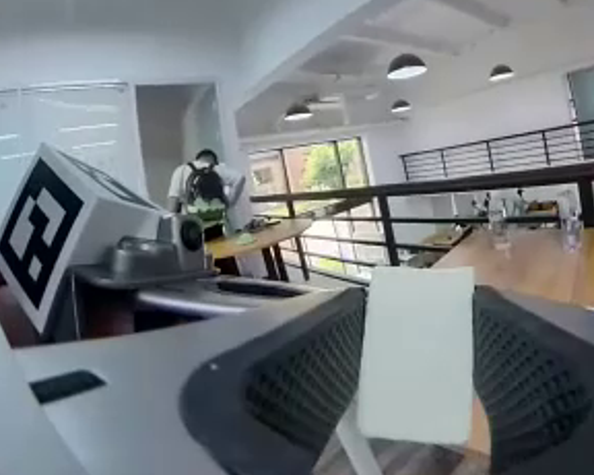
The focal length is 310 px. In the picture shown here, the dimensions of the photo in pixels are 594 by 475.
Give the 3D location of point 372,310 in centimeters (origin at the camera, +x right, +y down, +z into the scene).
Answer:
(2.5, 2.7, 11.3)

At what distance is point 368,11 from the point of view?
1543 millimetres

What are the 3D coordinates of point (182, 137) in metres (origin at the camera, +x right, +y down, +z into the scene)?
(-1.453, -1.140, 3.890)

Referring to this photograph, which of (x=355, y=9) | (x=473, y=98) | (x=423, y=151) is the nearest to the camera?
(x=355, y=9)

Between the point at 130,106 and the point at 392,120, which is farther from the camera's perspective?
the point at 392,120

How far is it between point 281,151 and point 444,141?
365.1cm

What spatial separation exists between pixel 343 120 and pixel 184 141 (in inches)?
135.47

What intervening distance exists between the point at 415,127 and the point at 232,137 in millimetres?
5146

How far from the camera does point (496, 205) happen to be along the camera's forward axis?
37.79 inches

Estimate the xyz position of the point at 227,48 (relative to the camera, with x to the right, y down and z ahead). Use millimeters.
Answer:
(-879, -1950, 3136)

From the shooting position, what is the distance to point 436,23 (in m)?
3.937

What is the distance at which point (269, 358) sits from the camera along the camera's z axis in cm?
8.2

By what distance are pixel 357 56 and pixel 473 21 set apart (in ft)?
7.421

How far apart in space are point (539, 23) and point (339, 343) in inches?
261.34

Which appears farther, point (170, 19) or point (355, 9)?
point (170, 19)

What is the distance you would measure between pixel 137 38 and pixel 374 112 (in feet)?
16.385

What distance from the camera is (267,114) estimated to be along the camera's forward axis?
219.69 inches

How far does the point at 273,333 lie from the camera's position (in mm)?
90

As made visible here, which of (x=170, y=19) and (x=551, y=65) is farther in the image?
(x=551, y=65)

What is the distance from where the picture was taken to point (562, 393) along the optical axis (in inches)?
2.31

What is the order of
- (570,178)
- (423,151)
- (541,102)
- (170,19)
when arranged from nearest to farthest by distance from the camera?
(570,178) < (170,19) < (541,102) < (423,151)

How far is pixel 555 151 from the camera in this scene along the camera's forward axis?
428.4cm

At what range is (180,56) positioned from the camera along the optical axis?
2.960m
